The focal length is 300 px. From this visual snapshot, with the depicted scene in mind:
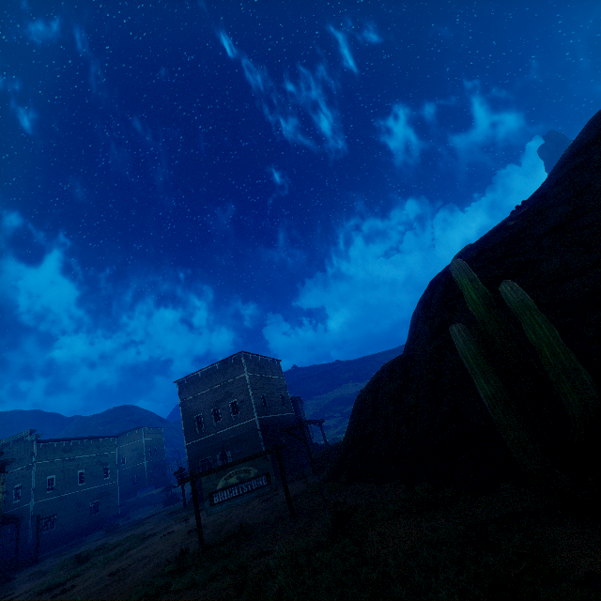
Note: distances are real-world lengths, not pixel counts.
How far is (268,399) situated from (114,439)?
1258 inches

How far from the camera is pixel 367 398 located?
12.7 metres

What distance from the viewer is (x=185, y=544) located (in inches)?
451

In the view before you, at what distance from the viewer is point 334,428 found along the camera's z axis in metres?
79.9

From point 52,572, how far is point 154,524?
6602mm

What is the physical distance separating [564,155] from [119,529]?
44.3 metres

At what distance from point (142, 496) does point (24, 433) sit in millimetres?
21915

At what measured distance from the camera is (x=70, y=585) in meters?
11.1

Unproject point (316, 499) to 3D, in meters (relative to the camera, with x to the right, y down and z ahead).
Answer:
(0.59, 7.13, 10.78)

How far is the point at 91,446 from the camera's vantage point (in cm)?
4159

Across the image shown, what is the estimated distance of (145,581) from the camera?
27.6 feet

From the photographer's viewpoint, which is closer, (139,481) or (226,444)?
(226,444)

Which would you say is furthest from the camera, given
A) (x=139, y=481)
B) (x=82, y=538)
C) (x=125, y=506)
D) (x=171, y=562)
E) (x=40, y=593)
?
(x=139, y=481)

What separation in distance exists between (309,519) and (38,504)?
1625 inches

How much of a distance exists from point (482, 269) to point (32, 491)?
1879 inches

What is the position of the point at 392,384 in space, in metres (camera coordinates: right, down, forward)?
(3.36, 3.05, 10.91)

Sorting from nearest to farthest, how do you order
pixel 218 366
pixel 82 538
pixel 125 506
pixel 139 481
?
pixel 218 366 < pixel 82 538 < pixel 125 506 < pixel 139 481

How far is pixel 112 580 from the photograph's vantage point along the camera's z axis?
9.71 metres

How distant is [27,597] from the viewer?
11.6m

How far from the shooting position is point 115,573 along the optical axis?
10492 millimetres

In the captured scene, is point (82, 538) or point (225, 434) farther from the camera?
point (82, 538)

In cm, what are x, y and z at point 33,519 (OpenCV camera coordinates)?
(-2859, 2346, 3216)

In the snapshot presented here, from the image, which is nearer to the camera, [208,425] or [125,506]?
[208,425]
